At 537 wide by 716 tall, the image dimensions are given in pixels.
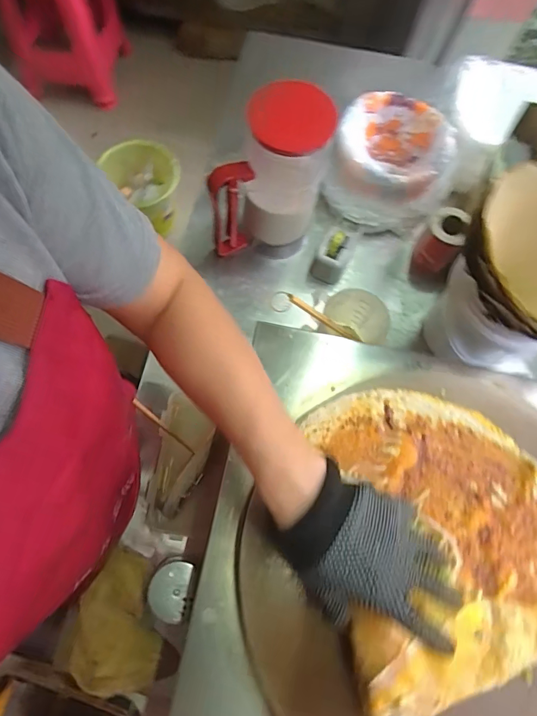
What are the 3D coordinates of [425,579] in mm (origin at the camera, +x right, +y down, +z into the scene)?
(116, 164, 326)

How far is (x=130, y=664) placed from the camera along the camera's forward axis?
0.51m

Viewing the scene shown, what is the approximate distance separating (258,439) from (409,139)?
730 mm

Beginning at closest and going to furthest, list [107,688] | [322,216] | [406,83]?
[107,688]
[322,216]
[406,83]

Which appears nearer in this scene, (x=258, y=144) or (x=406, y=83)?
(x=258, y=144)

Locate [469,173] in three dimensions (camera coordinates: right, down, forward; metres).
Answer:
(0.352, -0.326, 0.778)

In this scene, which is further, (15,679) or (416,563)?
(15,679)

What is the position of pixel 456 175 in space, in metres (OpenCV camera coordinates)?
(0.337, -0.328, 0.793)

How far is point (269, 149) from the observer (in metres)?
0.55

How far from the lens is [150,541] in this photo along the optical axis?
606mm

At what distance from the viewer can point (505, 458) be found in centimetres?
45.6

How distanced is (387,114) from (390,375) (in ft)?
1.85

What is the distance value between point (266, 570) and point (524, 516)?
0.26m

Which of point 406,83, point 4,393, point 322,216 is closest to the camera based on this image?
point 4,393

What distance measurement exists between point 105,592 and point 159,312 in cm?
41.3

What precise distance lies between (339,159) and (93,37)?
5.197 feet

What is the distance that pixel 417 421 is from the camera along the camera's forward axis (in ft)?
1.52

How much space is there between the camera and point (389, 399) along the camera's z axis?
0.47 meters

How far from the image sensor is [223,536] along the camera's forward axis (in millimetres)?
443

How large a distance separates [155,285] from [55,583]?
9.03 inches

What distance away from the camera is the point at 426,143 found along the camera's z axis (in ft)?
2.62

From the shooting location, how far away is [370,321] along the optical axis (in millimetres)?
696

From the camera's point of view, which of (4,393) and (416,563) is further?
(416,563)
